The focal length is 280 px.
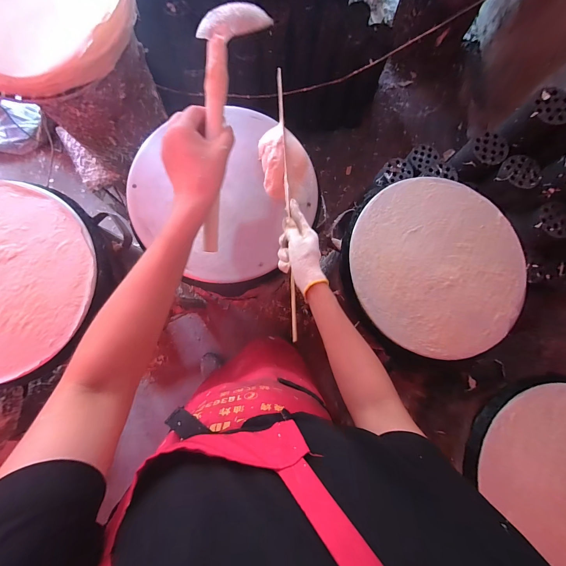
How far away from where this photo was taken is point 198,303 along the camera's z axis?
1.305 m

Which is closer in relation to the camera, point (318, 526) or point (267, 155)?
point (318, 526)

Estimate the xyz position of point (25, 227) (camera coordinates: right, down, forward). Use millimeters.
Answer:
(-486, -104, 533)

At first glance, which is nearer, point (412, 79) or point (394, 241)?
point (394, 241)

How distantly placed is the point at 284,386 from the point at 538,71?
1.715 metres

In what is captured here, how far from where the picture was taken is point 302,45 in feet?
3.256

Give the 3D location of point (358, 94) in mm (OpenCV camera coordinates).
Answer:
(363, -909, 1361)

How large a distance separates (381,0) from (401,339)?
2085 mm

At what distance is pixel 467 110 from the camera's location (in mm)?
1522

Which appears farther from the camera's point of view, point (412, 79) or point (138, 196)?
point (412, 79)

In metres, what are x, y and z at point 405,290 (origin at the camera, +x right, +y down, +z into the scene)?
(0.240, 0.014, 0.552)

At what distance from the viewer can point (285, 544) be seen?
19.0 centimetres

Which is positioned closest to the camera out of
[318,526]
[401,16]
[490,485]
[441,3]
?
[318,526]

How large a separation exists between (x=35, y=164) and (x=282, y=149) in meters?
1.486

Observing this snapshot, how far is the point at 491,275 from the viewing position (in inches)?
22.93

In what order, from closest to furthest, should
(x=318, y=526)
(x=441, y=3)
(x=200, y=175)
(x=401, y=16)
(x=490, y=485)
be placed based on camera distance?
(x=318, y=526) → (x=200, y=175) → (x=490, y=485) → (x=441, y=3) → (x=401, y=16)

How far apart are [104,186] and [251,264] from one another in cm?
74.4

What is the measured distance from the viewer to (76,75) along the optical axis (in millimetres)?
565

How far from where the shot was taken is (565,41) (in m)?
1.113

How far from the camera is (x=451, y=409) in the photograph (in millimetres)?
669

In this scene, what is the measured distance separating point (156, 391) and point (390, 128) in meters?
1.752

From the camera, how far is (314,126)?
138.1 centimetres

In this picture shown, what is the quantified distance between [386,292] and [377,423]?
256 mm
